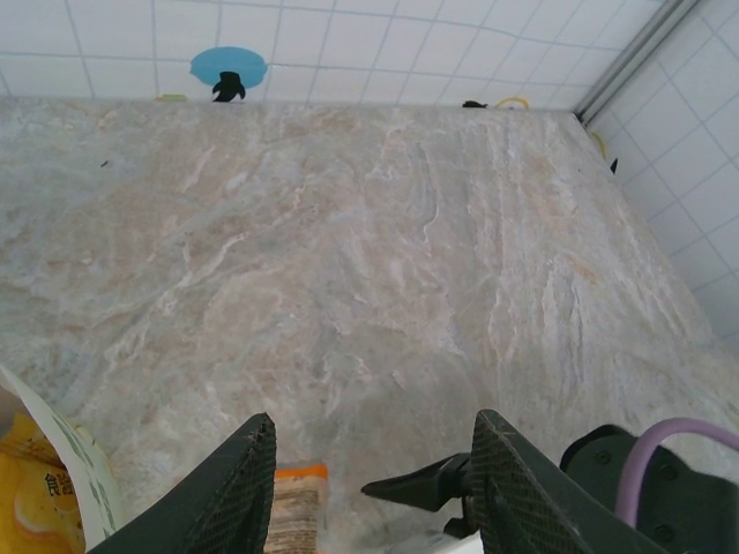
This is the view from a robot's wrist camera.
what depth is the point at 661,104 at
Answer in inches.
28 inches.
Let me check the distance from the point at 464,36 to the point at 494,439. Answer in inches.
26 inches.
Say whether the point at 25,158 is located less than 8 inches from the camera that shot this. Reply YES or NO.
NO.
Measure the straight-line distance from the point at 40,99 to the point at 125,218. Answer in inches.
7 inches.
Where along the depth axis is the point at 464,36, counting from the camera? Answer in inches.
24 inches.
How much farther from the viewer is the point at 40,99 than the point at 494,439? Answer in inches.
16 inches.
